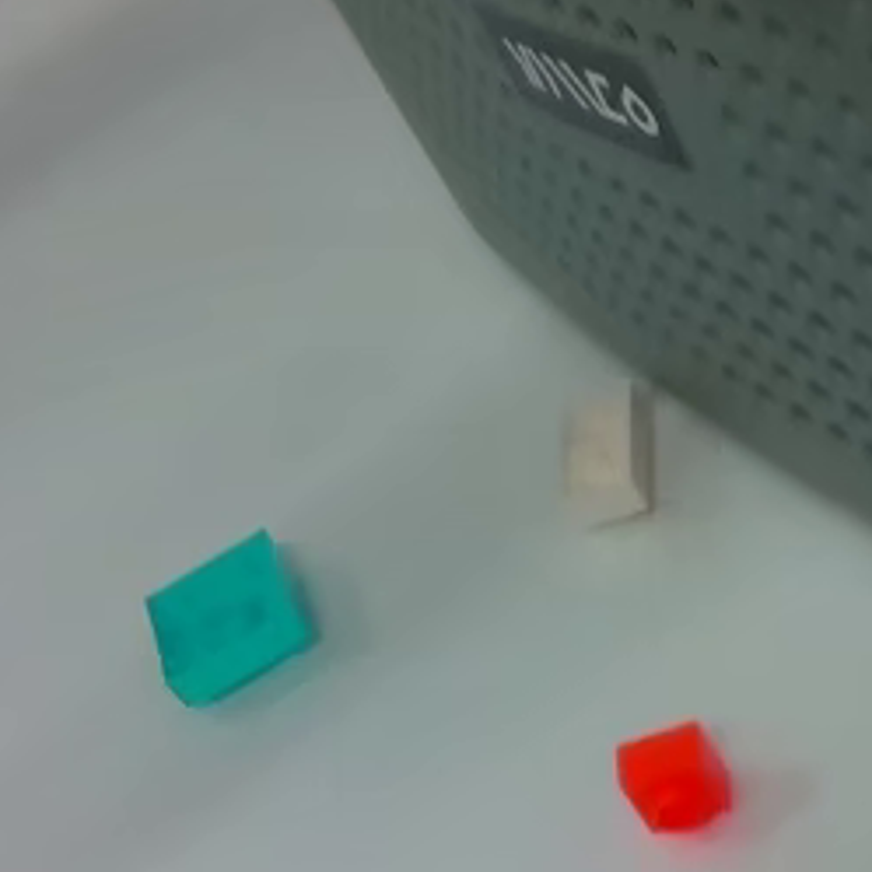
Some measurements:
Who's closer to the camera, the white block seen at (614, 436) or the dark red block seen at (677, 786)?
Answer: The dark red block
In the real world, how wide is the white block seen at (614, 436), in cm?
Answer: About 1.9 cm
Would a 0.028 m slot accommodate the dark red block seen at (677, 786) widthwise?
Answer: Yes
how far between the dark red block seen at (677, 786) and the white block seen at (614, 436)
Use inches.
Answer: About 3.8 in
